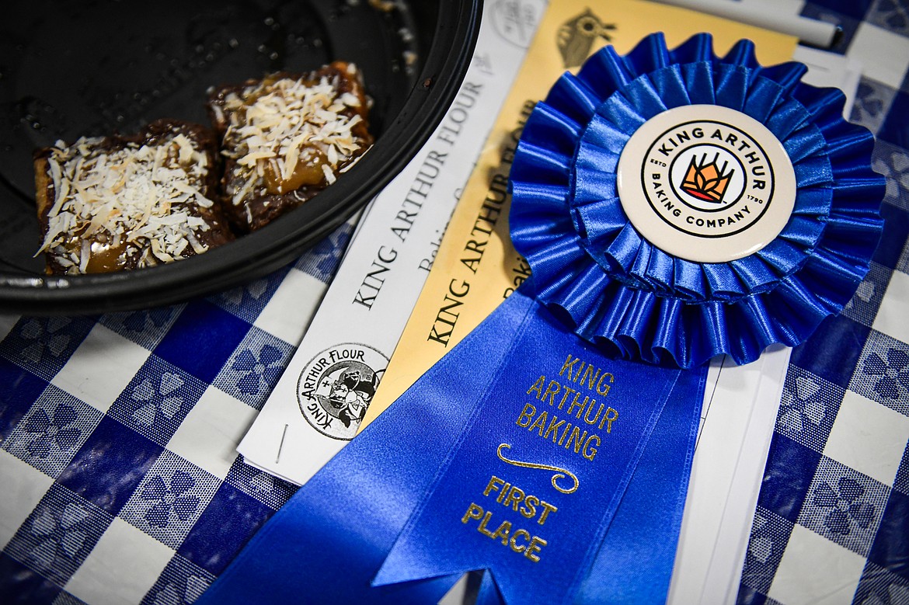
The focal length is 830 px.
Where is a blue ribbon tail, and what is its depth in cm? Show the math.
Position in the image: (365, 498)
Edges: (267, 604), (529, 301)
Apparent size = sqrt((529 - 267)^2 + (604 - 301)^2) = 401 px
True size ≈ 12.0 cm
Distance from the camera = focal length * true size / apparent size = 830 * 12.0 / 401 = 24.8 cm
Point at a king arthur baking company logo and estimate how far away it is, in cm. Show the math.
Position in the image: (705, 183)
Edges: (620, 164), (792, 203)
Apparent size = sqrt((792 - 620)^2 + (203 - 164)^2) = 176 px
True size ≈ 5.6 cm
Distance from the camera = focal length * true size / apparent size = 830 * 5.6 / 176 = 26.4 cm
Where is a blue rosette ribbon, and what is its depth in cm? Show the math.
Position in the image: (656, 279)
Edges: (513, 189), (879, 230)
Apparent size = sqrt((879 - 513)^2 + (230 - 189)^2) = 368 px
True size ≈ 11.6 cm
Distance from the camera = focal length * true size / apparent size = 830 * 11.6 / 368 = 26.2 cm
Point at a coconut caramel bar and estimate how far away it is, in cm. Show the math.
Position in the image: (129, 199)
Edges: (38, 218), (217, 178)
Apparent size = sqrt((217 - 38)^2 + (218 - 178)^2) = 183 px
True size ≈ 5.7 cm
Distance from the camera = focal length * true size / apparent size = 830 * 5.7 / 183 = 25.9 cm
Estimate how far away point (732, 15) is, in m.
0.31
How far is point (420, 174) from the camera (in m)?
0.29
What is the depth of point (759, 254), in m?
0.25
